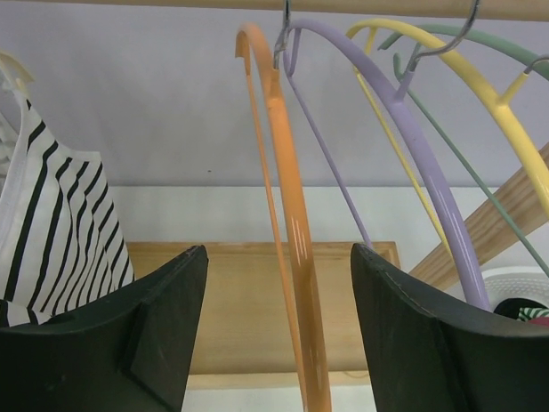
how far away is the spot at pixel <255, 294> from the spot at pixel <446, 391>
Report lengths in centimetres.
approx 58.6cm
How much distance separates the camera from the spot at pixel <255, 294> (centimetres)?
63.2cm or so.
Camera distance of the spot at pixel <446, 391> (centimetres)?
Roughly 6.4cm from the viewpoint.
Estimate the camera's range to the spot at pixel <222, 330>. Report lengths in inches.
Close to 23.5in.
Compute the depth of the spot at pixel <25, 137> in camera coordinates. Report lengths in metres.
Depth: 0.290m.
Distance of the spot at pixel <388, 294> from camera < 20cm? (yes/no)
Yes.
